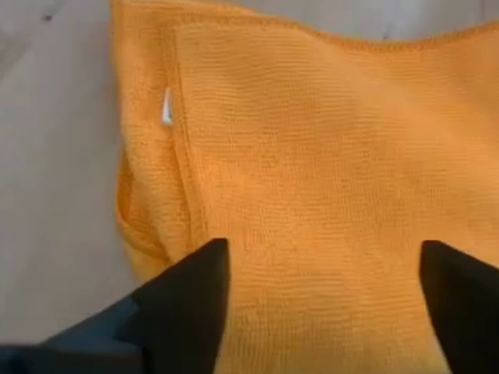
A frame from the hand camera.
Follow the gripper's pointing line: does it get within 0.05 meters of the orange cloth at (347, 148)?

Yes

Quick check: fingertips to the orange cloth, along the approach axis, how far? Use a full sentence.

The orange cloth lies ahead of the gripper tips, along the gripper axis, by 0.070 meters.

